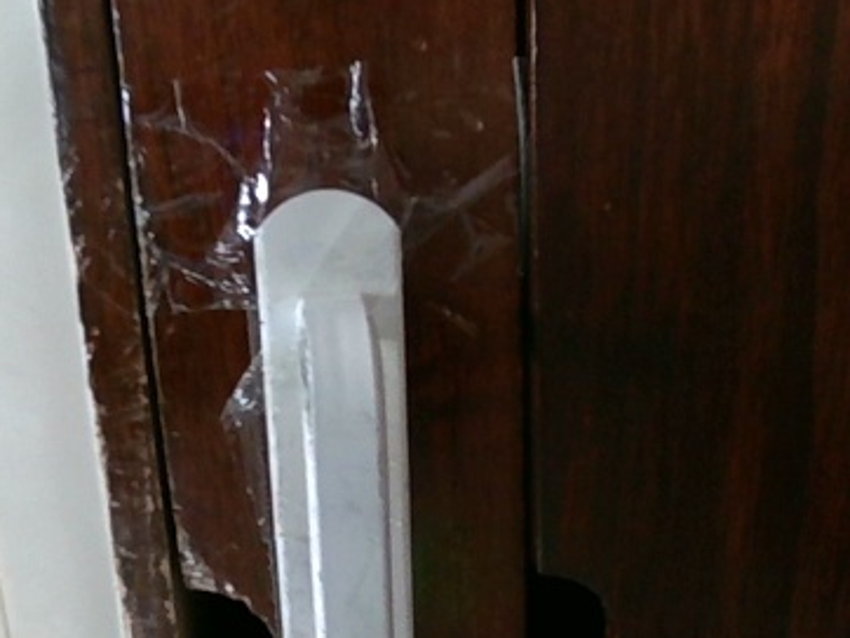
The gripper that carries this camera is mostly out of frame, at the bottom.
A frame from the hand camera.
- Fingertips to the long white bar handle: how far in centimetres? No need to be exact. Digits only.
= 2
